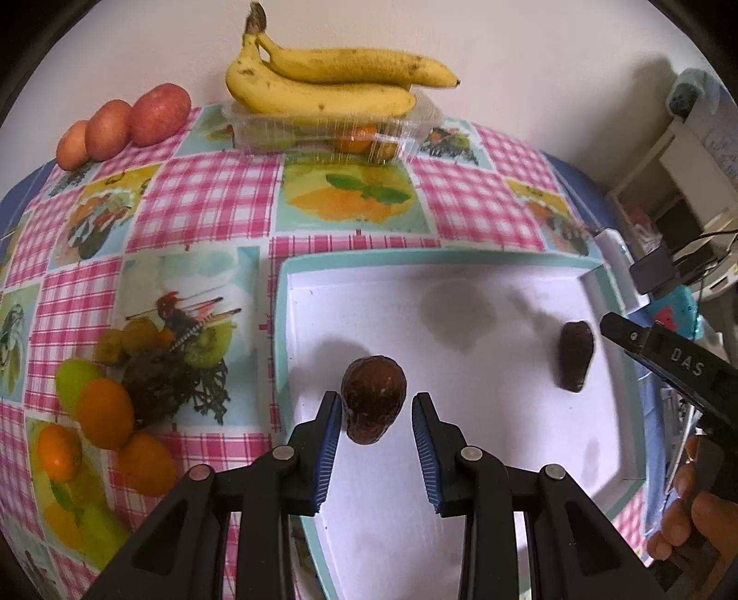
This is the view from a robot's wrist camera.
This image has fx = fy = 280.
**What depth does the camera see the dark brown avocado at (374, 399) at? I need it in metres.**
0.116 metres.

**Which one is deeper in the image, pixel (366, 287) or pixel (312, 185)?**
Pixel (312, 185).

**Distance of pixel (369, 490) from the lens? I need it in metres.**
0.139 metres.

**Compare pixel (237, 273) with pixel (267, 436): which one is closer to the camera?**
Pixel (267, 436).

**Say the depth of pixel (404, 105). I need it in metres.**
0.198 metres.

**Q: distance between the dark brown avocado at (374, 399) and pixel (366, 287)? I need it in metres.**
0.083 metres.

**Give me the depth of pixel (251, 171). I need it in metres.**
0.203 metres.

